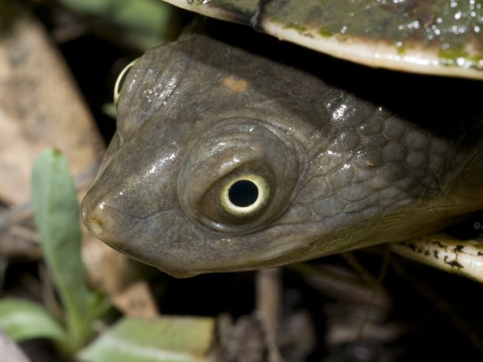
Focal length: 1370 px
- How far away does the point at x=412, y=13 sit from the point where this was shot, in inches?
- Roughly 6 in from the viewpoint.
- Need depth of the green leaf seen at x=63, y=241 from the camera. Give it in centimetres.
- 18 cm or so.
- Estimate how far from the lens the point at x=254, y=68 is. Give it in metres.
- It's about 0.16 m away.
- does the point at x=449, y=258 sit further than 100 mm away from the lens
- yes
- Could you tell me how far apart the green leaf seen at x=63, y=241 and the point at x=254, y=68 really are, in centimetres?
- Best guess: 4 cm.
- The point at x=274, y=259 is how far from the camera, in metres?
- Around 0.16 m.
